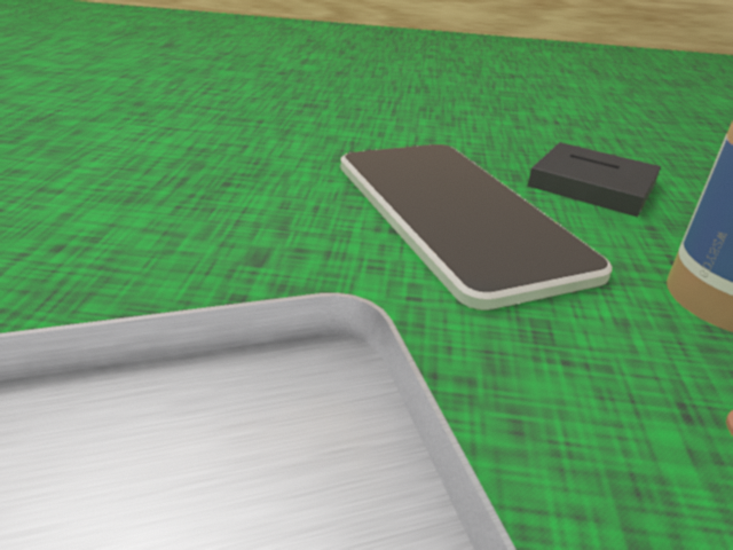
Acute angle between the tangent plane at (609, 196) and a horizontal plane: 90°
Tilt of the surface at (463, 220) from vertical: 90°
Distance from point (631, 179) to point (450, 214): 11.5 cm
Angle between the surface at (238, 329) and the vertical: 0°
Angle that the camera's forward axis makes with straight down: 57°
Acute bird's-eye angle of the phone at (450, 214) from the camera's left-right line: 68°
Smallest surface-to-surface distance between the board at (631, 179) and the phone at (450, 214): 2.2 cm
